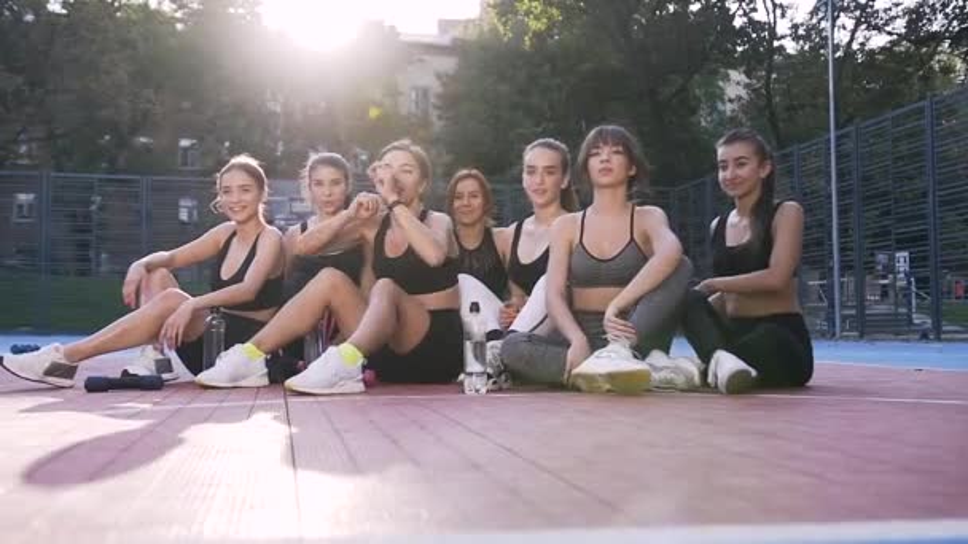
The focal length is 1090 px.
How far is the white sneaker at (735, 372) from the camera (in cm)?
346.7
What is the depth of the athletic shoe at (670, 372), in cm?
365.8
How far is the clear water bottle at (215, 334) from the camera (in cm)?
459.4
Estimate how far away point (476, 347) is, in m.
3.758
